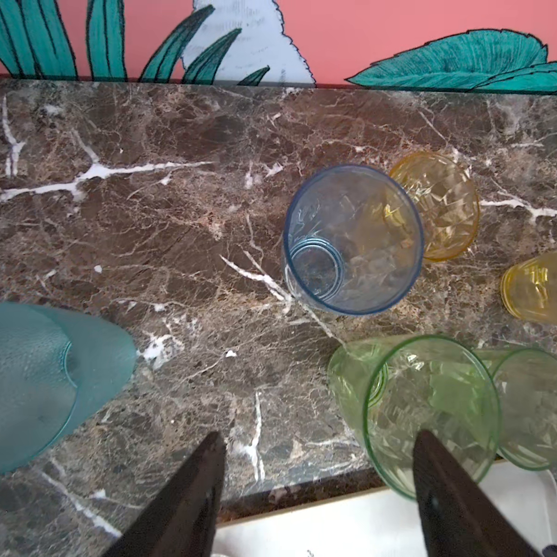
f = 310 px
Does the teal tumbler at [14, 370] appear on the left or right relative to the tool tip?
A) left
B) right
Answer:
A
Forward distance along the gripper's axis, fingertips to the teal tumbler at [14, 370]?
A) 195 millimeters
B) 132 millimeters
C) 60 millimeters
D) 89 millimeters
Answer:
C
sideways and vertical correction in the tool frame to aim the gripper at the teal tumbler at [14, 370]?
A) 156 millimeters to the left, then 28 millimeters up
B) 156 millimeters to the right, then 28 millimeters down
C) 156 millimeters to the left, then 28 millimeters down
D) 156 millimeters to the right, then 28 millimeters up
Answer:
C
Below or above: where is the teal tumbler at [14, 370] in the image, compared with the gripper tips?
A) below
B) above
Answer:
B
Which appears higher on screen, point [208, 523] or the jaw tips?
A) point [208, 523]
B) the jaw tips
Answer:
B
